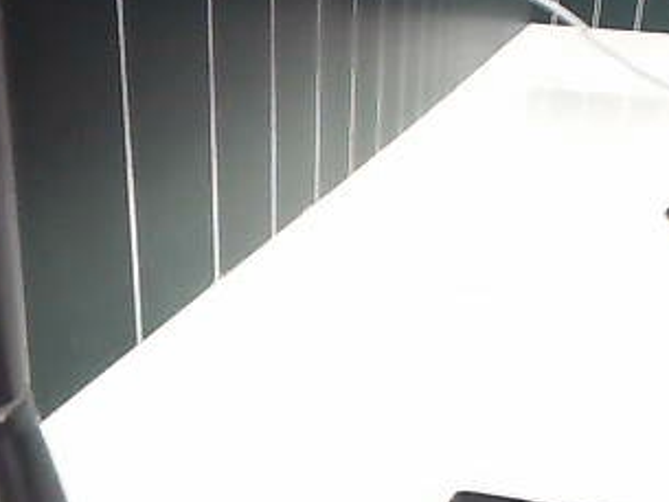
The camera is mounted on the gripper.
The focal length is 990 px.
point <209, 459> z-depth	16 in
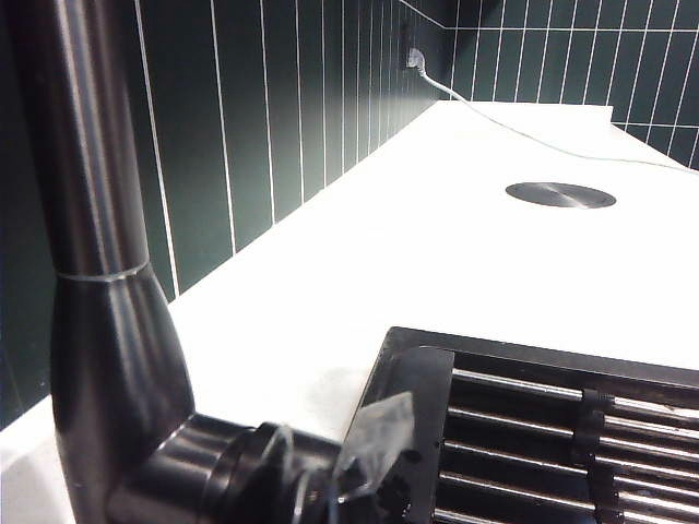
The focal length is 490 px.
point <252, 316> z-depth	16 in
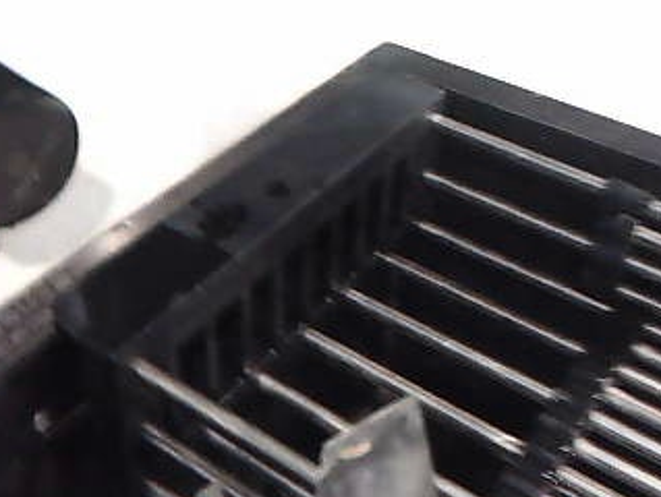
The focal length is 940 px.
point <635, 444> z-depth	14 in
